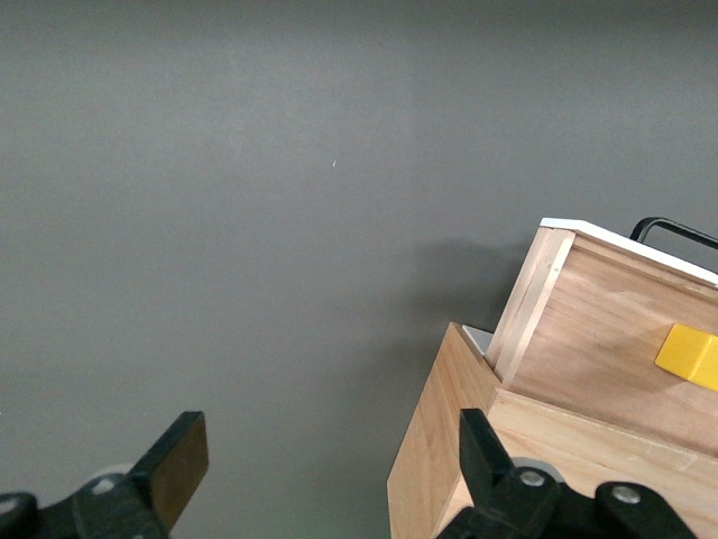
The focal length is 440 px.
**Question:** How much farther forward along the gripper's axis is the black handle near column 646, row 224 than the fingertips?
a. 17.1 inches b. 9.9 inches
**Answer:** b.

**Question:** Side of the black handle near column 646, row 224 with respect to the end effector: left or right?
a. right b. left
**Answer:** a.

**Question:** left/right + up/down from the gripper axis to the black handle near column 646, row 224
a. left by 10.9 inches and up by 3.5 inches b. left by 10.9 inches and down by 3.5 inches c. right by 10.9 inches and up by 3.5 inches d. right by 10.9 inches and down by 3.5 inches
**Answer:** c.

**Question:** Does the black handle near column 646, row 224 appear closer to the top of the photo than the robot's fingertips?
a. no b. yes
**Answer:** b.

